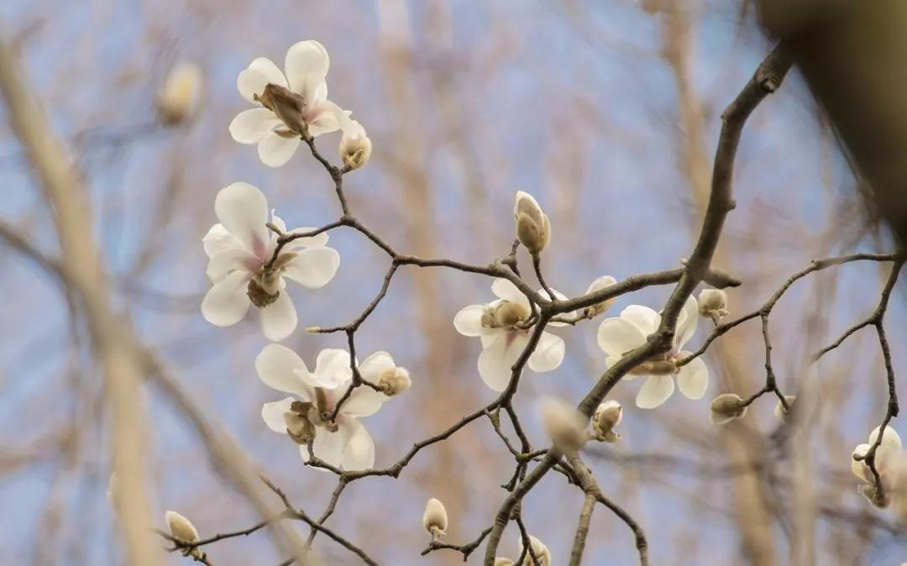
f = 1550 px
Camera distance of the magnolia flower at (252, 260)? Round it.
113 cm
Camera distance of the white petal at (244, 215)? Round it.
111 cm
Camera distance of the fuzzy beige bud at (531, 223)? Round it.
106 cm
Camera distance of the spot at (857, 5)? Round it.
65 cm
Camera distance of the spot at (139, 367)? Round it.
127 cm
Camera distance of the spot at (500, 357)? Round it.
116 cm
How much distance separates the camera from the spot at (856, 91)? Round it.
65 cm
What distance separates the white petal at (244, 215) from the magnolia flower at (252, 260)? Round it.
4 cm
